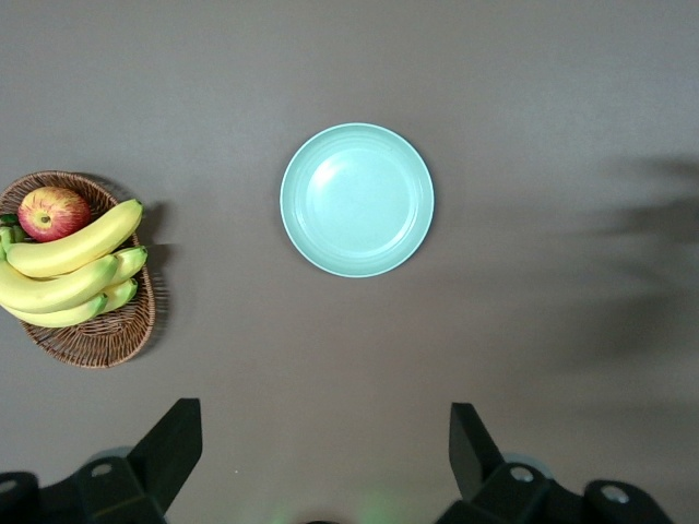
(1) Tell me the distance from the viewpoint to the brown wicker basket.
Solution: 0.618 m.
(2) What's the camera's distance to the pale mint-green plate?
Solution: 0.565 m.
(3) Planning a pinch grasp on the pale mint-green plate: how wide is it?
Solution: 0.197 m.
(4) Estimate how far the brown wicker basket located at [110, 338] lies from the pale mint-green plate located at [357, 193] in the physical scene.
Solution: 0.419 m.
(5) The apple is how far from the camera?
Solution: 0.517 m.
